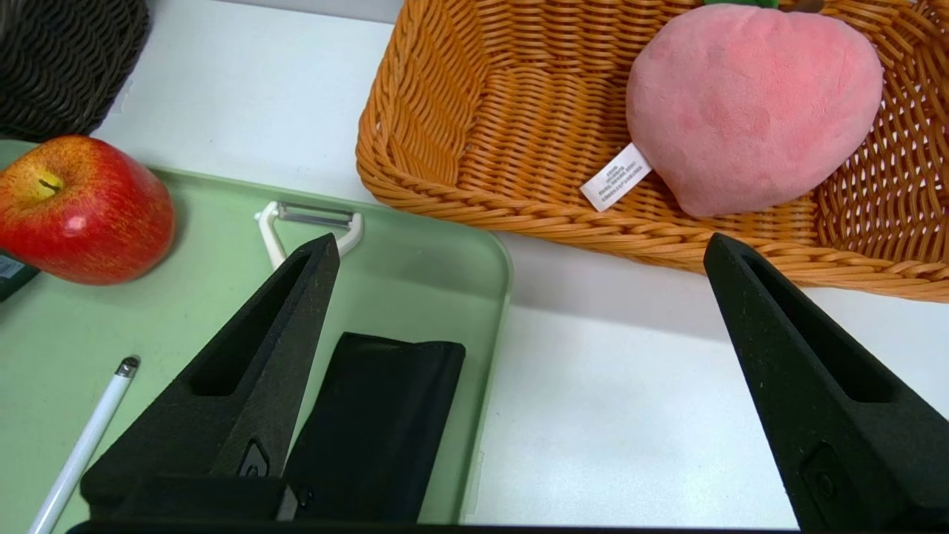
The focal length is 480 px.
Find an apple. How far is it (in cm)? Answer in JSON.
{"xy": [87, 212], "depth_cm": 24.1}
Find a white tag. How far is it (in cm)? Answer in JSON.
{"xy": [627, 169], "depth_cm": 28.9}
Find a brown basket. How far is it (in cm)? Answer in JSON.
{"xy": [492, 124], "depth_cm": 32.2}
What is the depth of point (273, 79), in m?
0.37
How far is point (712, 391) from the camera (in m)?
0.28
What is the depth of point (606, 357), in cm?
29.0
